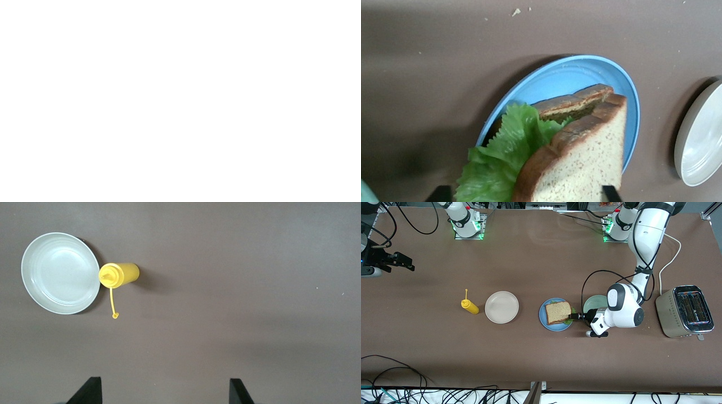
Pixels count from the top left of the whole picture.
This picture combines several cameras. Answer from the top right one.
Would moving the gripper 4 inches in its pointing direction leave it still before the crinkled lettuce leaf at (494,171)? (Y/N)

N.

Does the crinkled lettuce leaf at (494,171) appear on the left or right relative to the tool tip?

Left.

